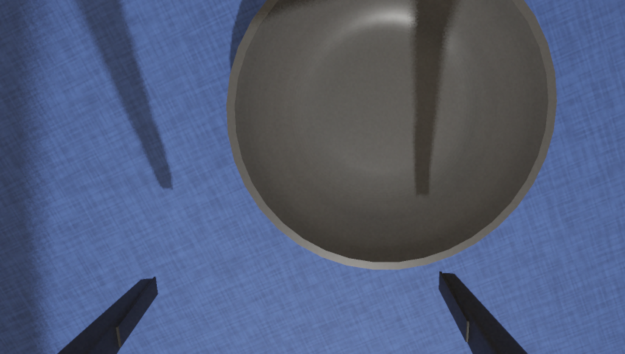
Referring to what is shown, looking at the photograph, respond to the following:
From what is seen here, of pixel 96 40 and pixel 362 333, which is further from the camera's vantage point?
pixel 362 333

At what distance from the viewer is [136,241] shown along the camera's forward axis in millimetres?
198

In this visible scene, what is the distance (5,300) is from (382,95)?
0.189 meters

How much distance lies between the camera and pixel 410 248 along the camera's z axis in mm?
177

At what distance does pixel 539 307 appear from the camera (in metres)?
0.203

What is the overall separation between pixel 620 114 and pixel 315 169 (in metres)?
0.124

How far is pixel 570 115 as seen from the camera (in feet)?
0.601

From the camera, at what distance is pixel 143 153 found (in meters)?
0.189

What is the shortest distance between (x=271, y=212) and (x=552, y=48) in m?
0.125

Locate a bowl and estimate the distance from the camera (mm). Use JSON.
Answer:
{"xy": [390, 122], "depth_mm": 181}

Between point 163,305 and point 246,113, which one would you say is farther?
point 163,305

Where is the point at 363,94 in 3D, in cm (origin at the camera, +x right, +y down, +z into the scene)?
(2.0, -3.2, 17.8)

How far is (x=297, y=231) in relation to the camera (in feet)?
0.564

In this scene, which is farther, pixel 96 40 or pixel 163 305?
pixel 163 305

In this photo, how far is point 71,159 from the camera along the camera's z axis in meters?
0.190

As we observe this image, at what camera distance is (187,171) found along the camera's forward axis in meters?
0.191

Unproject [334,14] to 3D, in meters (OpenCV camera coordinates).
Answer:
(0.008, -0.059, 0.167)

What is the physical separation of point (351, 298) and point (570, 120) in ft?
0.384
